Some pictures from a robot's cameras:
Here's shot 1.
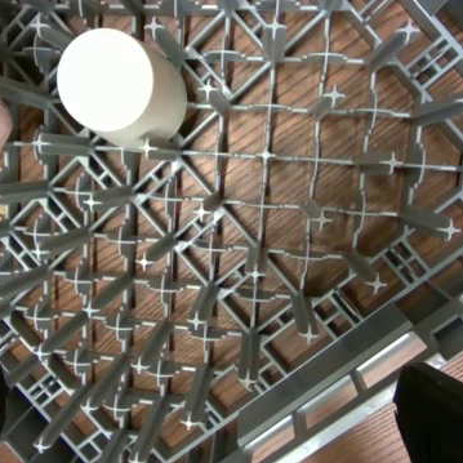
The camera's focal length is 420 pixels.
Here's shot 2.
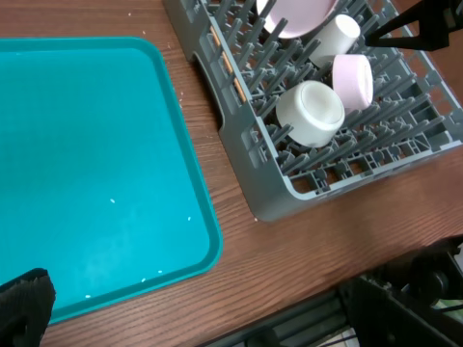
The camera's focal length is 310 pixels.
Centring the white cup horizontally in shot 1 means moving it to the right.
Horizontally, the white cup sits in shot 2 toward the right.
